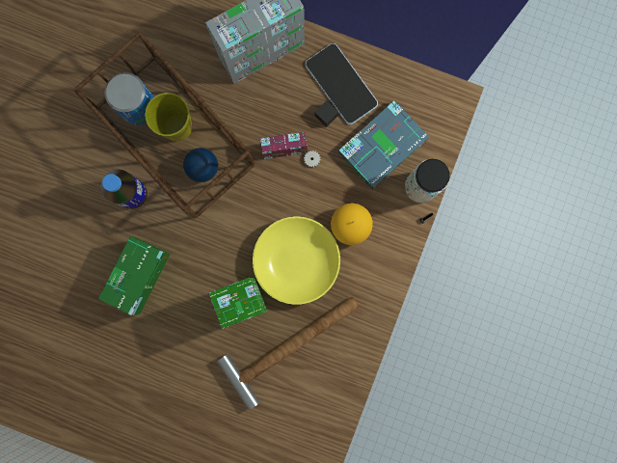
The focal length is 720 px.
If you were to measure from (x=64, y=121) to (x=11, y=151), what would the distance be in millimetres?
120

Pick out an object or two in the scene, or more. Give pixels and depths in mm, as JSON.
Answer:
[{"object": "ball", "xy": [201, 165], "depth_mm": 1346}, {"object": "bottle", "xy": [123, 189], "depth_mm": 1285}]

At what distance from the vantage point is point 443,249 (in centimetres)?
208.3

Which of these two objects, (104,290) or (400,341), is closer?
(104,290)

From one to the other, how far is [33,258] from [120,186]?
270 mm

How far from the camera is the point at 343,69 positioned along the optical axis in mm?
1419

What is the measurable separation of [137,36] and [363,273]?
610 millimetres

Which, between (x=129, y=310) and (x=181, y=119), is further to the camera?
(x=181, y=119)

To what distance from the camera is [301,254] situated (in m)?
1.394

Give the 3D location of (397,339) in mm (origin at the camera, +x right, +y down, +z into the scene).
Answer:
(256, 309, 2063)

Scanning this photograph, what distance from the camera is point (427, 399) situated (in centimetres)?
204.9

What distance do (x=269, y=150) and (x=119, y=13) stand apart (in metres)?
0.430

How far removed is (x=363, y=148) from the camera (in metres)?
1.389

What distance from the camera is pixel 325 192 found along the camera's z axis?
1.408m

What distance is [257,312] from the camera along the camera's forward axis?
1.249 meters

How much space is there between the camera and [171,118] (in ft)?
4.646

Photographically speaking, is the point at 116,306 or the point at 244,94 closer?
the point at 116,306

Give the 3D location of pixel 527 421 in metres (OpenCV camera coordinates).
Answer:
(0.625, 0.540, 2.044)
